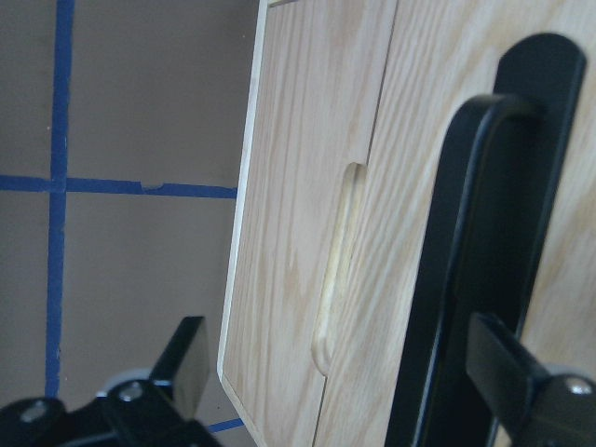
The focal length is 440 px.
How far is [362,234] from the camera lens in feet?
0.728

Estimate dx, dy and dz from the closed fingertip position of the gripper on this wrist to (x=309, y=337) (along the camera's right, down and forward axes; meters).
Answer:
(-0.009, 0.031, 0.104)

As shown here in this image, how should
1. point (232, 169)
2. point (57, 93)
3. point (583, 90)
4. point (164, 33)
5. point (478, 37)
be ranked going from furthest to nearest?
point (232, 169) > point (164, 33) > point (57, 93) > point (478, 37) > point (583, 90)

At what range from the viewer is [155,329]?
0.367 m

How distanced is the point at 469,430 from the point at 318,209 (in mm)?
141

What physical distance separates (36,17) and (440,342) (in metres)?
0.295

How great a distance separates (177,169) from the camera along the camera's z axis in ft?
1.105

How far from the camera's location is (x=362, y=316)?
0.726 feet

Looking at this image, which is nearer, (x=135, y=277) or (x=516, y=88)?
(x=516, y=88)

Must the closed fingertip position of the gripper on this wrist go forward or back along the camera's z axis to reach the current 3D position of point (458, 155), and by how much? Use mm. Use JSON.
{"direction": "back", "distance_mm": 23}

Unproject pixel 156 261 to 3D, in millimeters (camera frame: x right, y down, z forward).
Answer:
(-120, 32, 350)

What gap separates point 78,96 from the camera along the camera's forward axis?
29.0 cm

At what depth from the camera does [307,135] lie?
0.881 ft

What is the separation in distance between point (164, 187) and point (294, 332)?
152 millimetres

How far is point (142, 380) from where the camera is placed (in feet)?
0.354

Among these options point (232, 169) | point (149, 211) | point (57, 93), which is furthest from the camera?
point (232, 169)

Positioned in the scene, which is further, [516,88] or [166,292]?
[166,292]

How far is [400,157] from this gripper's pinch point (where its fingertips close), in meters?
0.086

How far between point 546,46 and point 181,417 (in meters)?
0.154

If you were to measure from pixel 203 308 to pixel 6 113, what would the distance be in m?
0.207

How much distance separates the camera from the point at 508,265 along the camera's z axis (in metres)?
0.147

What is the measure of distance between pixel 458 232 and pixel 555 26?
77 mm

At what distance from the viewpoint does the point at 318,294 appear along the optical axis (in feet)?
0.838

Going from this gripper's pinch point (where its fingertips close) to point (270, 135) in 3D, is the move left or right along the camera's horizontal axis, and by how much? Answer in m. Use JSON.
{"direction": "left", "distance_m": 0.037}

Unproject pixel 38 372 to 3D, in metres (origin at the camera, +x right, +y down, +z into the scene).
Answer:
(-0.203, 0.115, 0.330)

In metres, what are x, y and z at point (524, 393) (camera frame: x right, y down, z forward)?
(0.055, 0.043, 0.109)

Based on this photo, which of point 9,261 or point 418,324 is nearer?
point 418,324
